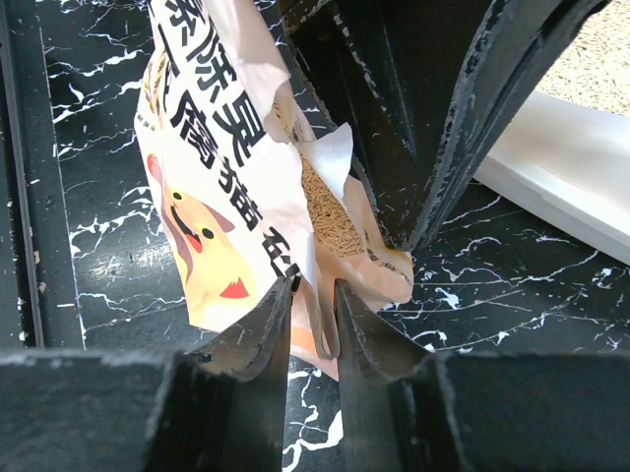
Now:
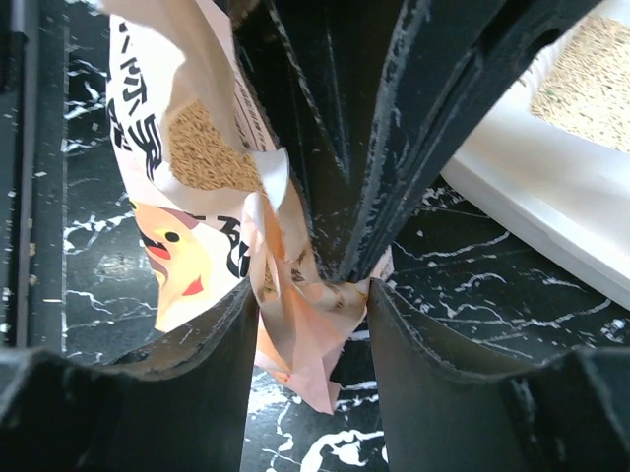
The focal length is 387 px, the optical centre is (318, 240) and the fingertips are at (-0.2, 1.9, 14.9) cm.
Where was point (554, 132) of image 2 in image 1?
[540, 98]
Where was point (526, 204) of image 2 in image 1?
[521, 169]
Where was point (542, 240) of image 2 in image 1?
[536, 201]
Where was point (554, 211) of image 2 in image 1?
[546, 173]
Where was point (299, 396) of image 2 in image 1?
[320, 370]
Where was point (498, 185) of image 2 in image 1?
[495, 155]
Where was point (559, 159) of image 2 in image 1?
[550, 125]
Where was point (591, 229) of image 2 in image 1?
[584, 188]
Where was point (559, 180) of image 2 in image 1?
[550, 144]
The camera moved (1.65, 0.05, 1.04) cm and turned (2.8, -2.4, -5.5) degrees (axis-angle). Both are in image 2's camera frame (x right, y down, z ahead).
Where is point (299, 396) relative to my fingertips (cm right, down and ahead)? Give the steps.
Same point in image 1: (320, 370)
Lens distortion: small
Corrected for the turn = (320, 370) rotated by (-2.8, 2.4, 5.5) degrees = (323, 392)
Disparity in x = 323 - 299 = 24 px
Pixels from centre = 323 - 318 = 5 px
Depth = (focal length · move right - pixels from centre · move ahead) / disparity = (387 · 1.65 - 5 · 1.04) / 24 = (638.55 - 5.2) / 24 = 633.35 / 24 = 26.4 cm
Right of the camera ≈ -1.3 cm
Down from the camera ≈ 10.8 cm
Offset = (right, down, depth) - fingertips = (-1.3, 10.8, 26.4) - (-0.2, 1.9, 14.9) = (-1.1, 8.9, 11.5) cm
Would the fingertips close on that exact spot? no
